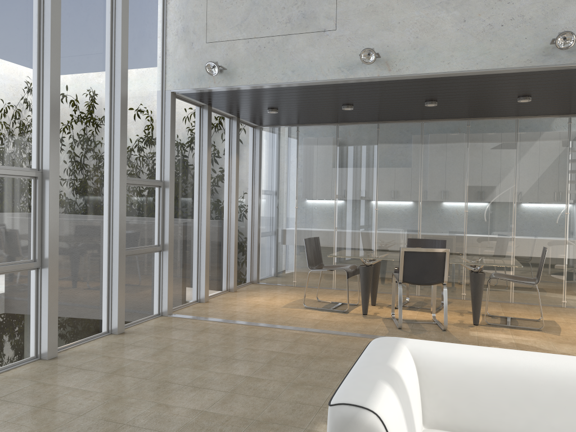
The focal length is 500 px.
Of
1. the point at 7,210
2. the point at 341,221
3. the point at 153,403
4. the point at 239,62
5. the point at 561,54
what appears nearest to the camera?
the point at 153,403

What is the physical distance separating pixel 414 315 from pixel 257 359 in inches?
106

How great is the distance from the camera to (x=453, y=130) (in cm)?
747

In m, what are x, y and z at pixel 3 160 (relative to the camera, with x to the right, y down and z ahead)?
(-2.24, -0.44, 3.93)

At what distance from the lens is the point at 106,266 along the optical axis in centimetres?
510

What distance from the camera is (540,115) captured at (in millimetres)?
7019

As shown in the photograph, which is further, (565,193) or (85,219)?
(565,193)

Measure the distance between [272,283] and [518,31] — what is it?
5.37 meters

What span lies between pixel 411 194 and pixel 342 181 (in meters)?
1.11

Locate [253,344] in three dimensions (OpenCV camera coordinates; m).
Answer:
(-0.33, 1.25, 4.86)

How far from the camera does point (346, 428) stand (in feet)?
5.50

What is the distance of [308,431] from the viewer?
302 centimetres

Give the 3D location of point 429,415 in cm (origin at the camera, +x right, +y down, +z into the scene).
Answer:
(64, 90, 225)

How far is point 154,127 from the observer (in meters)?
5.82

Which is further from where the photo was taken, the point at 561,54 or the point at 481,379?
the point at 561,54

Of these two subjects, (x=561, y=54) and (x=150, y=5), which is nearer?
(x=561, y=54)

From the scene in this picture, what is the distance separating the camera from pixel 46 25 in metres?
4.21

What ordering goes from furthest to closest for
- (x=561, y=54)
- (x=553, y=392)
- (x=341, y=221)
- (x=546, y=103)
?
(x=341, y=221)
(x=546, y=103)
(x=561, y=54)
(x=553, y=392)

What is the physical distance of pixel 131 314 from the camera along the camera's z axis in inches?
217

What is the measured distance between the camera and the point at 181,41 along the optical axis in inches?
231

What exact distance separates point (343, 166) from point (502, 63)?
3591mm

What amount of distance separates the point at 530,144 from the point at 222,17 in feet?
15.2

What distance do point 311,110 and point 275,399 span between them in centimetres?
447
